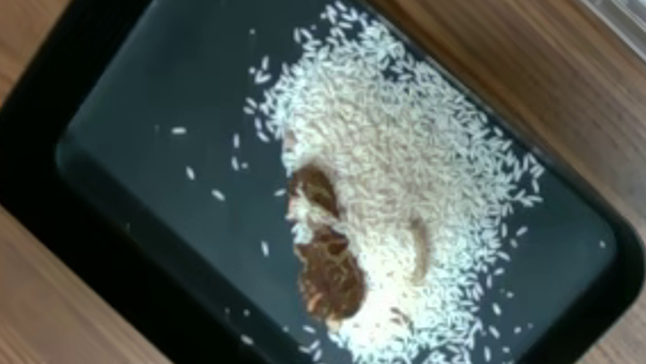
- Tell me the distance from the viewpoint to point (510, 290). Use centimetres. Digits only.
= 34
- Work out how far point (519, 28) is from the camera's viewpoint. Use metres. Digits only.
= 0.32
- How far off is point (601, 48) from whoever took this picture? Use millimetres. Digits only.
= 311
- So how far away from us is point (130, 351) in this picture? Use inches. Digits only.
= 16
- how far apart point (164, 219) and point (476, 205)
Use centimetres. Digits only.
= 16
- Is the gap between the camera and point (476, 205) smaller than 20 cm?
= no
